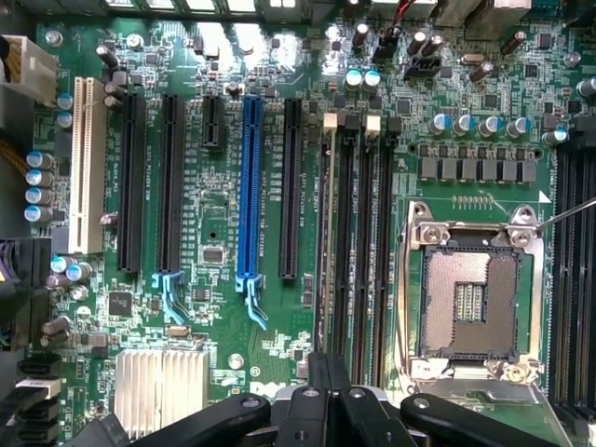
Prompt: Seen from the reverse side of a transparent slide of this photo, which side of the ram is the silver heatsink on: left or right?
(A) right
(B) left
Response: A

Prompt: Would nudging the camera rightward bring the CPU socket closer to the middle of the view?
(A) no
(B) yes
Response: B

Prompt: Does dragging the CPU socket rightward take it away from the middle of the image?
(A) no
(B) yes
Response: B

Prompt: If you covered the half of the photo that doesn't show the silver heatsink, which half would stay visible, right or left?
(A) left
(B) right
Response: A

